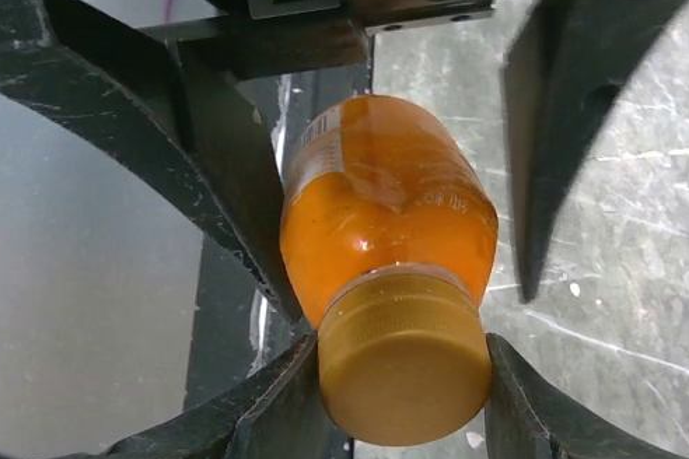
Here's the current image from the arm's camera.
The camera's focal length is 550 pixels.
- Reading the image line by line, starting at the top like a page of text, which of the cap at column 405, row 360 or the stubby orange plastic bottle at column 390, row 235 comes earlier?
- the stubby orange plastic bottle
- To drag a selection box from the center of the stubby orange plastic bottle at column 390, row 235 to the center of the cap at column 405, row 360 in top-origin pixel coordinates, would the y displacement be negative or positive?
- positive
